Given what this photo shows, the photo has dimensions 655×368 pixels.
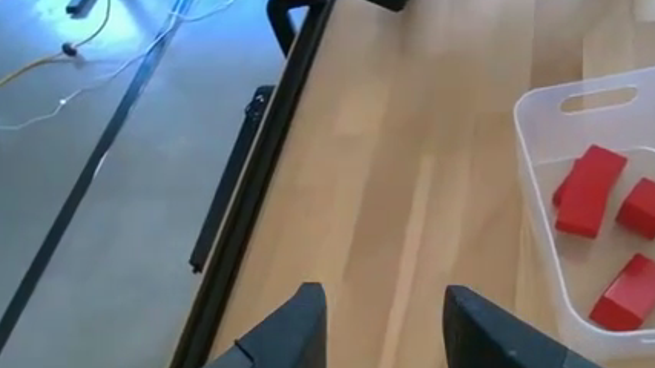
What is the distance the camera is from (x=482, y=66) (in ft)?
1.745

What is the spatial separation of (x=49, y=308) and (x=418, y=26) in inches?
59.71

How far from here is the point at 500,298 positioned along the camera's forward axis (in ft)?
1.244

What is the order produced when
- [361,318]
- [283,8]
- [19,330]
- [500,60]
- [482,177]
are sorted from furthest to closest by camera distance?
[19,330] → [283,8] → [500,60] → [482,177] → [361,318]

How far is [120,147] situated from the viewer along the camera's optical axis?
1.977 m

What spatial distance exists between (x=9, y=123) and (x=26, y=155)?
28.6 centimetres

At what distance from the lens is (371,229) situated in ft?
1.472

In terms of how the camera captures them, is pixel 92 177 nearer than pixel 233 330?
No

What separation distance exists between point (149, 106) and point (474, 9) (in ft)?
5.754

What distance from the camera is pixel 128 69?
2.295 meters

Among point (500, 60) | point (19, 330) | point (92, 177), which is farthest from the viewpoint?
point (92, 177)

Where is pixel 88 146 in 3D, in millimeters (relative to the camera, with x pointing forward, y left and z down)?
(2037, 964, -148)

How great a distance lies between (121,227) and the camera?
171.0cm

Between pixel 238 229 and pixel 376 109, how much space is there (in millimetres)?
193

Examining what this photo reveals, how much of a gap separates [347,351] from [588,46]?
15.38 inches

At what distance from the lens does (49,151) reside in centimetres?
208.4

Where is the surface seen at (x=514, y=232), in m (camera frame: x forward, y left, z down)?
(0.409, -0.157, 0.041)

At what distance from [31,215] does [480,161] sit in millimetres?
1899

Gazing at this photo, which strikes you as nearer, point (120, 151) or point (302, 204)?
point (302, 204)

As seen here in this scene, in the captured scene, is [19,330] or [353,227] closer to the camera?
[353,227]

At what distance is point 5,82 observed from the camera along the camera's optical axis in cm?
251.5

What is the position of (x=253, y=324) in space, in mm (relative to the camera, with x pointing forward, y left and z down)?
(423, 64, 122)

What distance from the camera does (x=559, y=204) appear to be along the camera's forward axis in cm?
40.2
